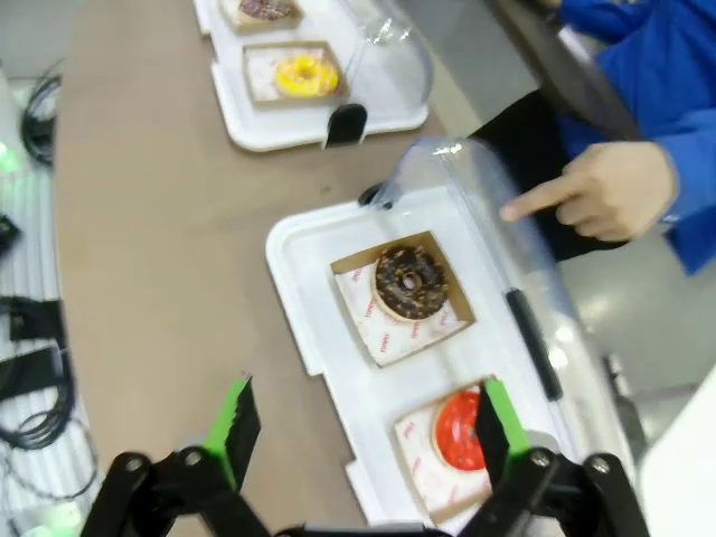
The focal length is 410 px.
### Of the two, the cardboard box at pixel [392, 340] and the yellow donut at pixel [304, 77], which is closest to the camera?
the cardboard box

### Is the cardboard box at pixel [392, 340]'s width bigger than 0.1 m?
yep

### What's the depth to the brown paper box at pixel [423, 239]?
approximately 0.501 m

